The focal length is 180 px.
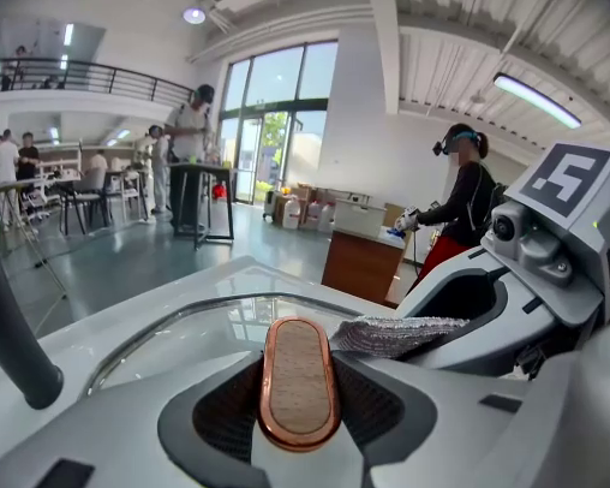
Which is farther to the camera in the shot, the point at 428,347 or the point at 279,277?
the point at 279,277

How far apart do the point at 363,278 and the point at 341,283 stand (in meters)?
0.14

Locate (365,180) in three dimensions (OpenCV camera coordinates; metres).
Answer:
(1.088, -1.142, 3.114)

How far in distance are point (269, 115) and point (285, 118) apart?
1.477 feet

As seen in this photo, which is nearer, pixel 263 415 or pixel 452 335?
pixel 263 415

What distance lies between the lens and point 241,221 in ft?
9.25

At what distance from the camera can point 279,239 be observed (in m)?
2.28

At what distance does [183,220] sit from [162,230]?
13.98 inches

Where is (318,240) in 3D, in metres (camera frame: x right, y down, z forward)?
(0.195, -0.045, 2.556)

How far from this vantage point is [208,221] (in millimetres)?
1911

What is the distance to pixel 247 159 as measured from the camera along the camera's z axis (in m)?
4.29

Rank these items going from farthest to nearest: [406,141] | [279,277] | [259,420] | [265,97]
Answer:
[265,97] > [406,141] > [279,277] > [259,420]

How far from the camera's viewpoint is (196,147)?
1546 millimetres

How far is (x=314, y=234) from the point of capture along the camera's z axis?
281.7 cm

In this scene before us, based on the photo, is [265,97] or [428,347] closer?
[428,347]

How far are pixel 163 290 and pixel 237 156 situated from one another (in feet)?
16.63

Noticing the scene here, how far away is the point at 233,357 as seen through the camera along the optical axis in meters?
0.08

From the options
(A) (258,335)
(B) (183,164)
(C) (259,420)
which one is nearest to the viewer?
(C) (259,420)

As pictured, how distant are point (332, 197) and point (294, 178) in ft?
3.99

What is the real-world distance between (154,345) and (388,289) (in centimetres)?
107.4

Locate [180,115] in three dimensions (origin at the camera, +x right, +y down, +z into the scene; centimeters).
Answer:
(-119.2, -127.6, 135.7)

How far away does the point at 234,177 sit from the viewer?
14.744 ft

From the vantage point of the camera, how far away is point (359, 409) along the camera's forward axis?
6.6 cm
